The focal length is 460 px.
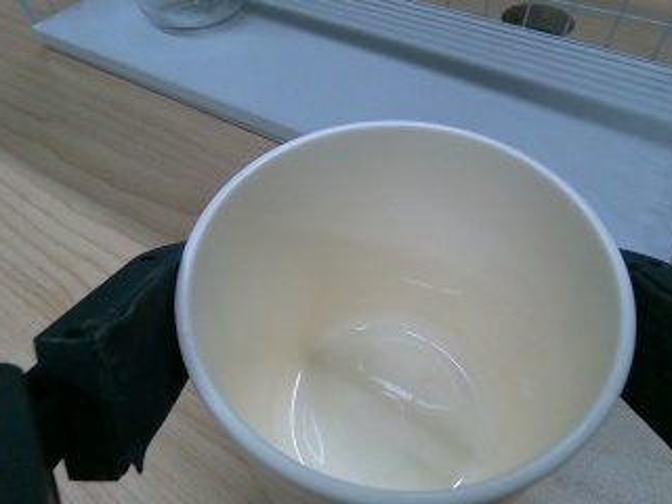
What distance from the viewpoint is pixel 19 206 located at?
0.744ft

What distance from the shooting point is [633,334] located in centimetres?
7.1

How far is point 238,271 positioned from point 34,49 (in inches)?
12.52

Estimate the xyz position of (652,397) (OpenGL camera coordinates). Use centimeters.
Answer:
(5.5, -2.5, -7.6)

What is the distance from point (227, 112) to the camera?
0.811 feet

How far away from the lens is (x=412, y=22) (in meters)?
0.282

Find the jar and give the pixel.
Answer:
[185,11]

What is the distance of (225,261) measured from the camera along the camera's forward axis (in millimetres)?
92

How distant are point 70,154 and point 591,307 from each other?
0.259 m

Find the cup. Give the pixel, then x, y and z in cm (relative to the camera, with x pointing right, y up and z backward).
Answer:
(406, 316), at (2.2, -2.0, -14.2)

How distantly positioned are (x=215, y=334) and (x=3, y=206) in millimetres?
202

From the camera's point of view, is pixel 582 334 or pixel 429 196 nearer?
pixel 582 334

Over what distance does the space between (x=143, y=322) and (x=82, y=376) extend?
12 mm

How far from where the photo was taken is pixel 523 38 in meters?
0.264

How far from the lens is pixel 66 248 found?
0.686 ft

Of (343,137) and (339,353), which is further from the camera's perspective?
(339,353)

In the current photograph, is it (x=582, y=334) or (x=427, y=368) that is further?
(x=427, y=368)

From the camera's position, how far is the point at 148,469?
5.93 inches

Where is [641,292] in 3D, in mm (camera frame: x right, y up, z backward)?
(53, -7, -76)
